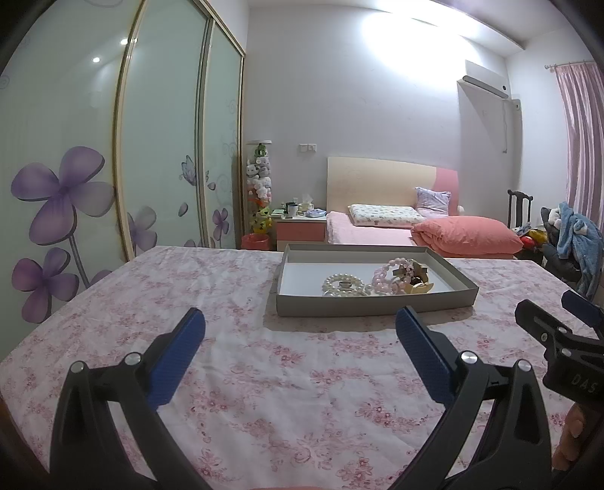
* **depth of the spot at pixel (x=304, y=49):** 179cm
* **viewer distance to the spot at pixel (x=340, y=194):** 220cm
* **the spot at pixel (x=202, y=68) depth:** 116cm
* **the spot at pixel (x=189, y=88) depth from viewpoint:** 111cm
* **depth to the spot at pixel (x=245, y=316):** 30cm
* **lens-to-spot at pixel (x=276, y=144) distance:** 215cm
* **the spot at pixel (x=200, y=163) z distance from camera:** 141cm
